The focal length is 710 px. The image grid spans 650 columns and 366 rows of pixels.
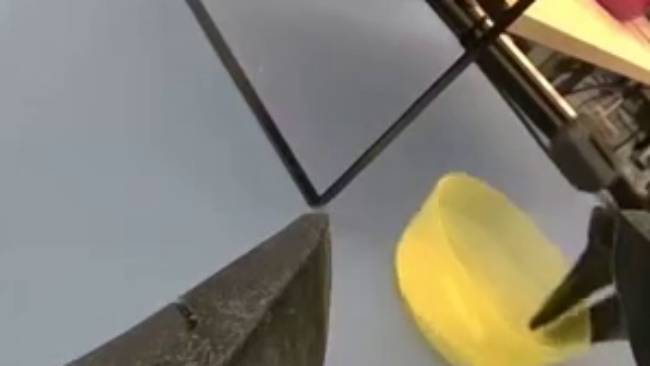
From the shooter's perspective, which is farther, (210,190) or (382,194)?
(382,194)

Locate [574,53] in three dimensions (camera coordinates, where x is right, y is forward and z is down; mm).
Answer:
(157, 423, -81)

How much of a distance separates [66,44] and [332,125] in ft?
0.602

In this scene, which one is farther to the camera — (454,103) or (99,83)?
(454,103)

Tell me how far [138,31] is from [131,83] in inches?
1.85

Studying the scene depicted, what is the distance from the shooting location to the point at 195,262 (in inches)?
12.75

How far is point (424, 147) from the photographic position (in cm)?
56.1

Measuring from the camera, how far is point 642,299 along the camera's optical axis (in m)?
0.092

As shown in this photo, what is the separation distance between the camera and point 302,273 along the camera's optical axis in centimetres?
8.6

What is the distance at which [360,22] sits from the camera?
644 mm

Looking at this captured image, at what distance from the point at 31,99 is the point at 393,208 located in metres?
0.231

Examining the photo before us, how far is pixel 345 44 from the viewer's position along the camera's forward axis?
58.7 centimetres

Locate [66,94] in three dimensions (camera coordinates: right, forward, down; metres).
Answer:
(-0.118, 0.339, -0.042)

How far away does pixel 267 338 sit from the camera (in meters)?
0.075

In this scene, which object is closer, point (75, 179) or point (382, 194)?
point (75, 179)

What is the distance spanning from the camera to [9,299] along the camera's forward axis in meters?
0.257

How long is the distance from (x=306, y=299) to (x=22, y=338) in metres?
0.192
